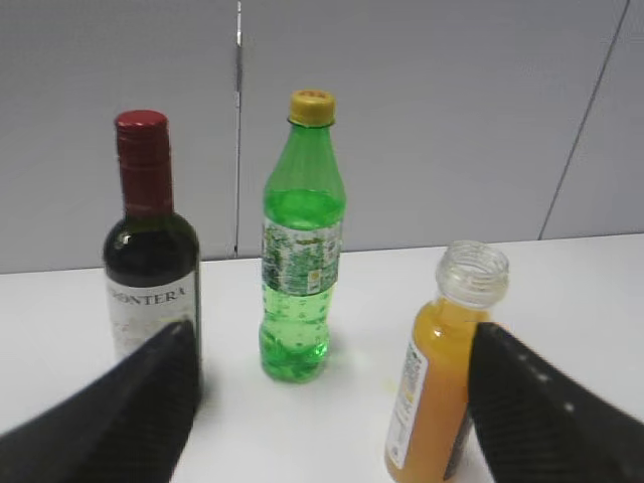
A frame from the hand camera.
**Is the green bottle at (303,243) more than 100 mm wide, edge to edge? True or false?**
false

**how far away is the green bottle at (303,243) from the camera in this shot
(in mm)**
roughly 360 mm

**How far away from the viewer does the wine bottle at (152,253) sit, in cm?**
roughly 32.4 cm

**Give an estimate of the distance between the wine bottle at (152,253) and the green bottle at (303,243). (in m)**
roughly 0.104 m

